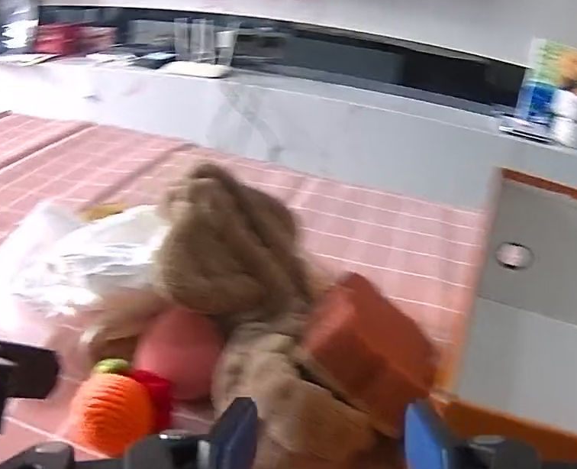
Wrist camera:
Order the spot at pixel (420, 4) and the spot at pixel (449, 294) by distance to the camera: which is closest?
the spot at pixel (449, 294)
Order the spot at pixel (560, 102) and the spot at pixel (378, 210) by distance to the camera: which is closest?
the spot at pixel (378, 210)
From the camera, how far is the spot at pixel (381, 163)? No need to be exact. Write numbers in words.
five feet
What is the true 3D distance from the spot at pixel (420, 4) to the spot at pixel (466, 181)? No need to be exact. Write numbers in words.
two feet
Estimate depth: the spot at pixel (392, 108). No need to be exact. Write numbers in words.
five feet
Can you tell how far the spot at pixel (466, 181) is from the camera? No need to be exact. Write numbers in words.
five feet
